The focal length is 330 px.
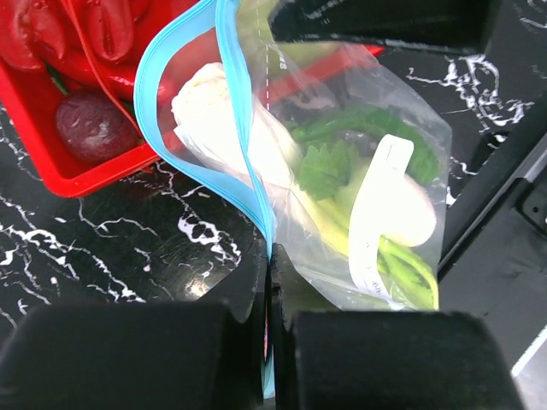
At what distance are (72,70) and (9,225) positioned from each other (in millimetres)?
164

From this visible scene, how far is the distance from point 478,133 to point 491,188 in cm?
6.0

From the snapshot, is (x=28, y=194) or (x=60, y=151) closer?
(x=60, y=151)

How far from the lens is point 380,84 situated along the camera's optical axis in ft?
1.089

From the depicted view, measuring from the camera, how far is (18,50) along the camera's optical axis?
0.741ft

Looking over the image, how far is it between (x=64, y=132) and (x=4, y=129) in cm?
12.2

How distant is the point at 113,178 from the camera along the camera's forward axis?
248mm

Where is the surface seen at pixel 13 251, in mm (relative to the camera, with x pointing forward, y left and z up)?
(318, 253, -42)

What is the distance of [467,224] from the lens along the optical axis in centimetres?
34.9

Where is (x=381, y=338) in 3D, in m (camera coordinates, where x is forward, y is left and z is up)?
(0.032, -0.010, -0.013)

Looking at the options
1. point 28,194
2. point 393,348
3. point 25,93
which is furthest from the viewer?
point 28,194

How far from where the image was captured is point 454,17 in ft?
0.361

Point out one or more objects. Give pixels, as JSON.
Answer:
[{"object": "teal-blue zipper", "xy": [248, 184]}]

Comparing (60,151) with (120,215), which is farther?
(120,215)

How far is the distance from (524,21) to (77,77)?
0.440 metres

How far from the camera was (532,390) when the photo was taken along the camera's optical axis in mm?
347

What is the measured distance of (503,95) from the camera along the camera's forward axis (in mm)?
345

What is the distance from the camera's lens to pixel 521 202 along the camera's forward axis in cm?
34.0
